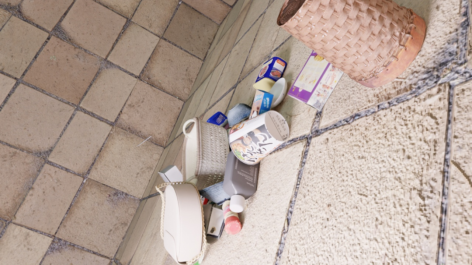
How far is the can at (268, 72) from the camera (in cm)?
113.6
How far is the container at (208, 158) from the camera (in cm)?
115.2
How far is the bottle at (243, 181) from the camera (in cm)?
89.8
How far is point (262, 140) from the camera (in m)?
0.822
